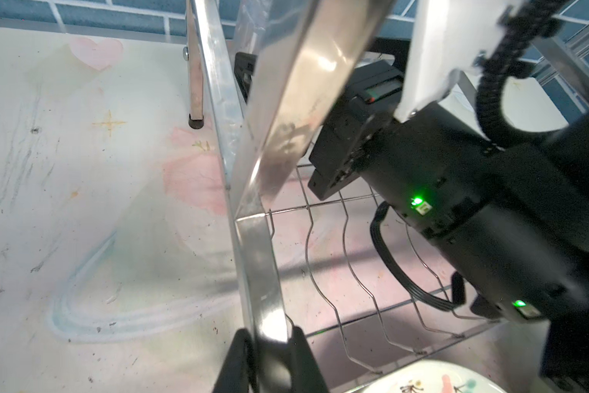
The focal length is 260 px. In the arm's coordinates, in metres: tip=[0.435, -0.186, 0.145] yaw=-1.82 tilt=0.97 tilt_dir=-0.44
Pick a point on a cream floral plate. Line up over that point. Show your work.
Cream floral plate: pixel (432, 378)
Where the gripper would land: (265, 339)
Offset right in the image ≈ 0.154 m
Offset up in the image ≈ -0.027 m
Image right, in the arm's axes = (cos(yaw), sin(yaw)) = (cos(-1.82), sin(-1.82)) = (-0.247, -0.969)
Image up, in the arm's axes = (-sin(yaw), cos(yaw)) = (0.969, -0.247)
Move = offset right × image right + offset up × image up = 0.154 × (-0.247, -0.969) + (-0.027) × (0.969, -0.247) = (-0.064, -0.143) m
New position = tip + move = (0.435, -0.186) + (-0.064, -0.143) = (0.371, -0.329) m
Length of the move = √((-0.064)² + (-0.143)²) = 0.157 m
Lined up before the move (within 0.02 m)? 0.157 ≥ 0.02, so no
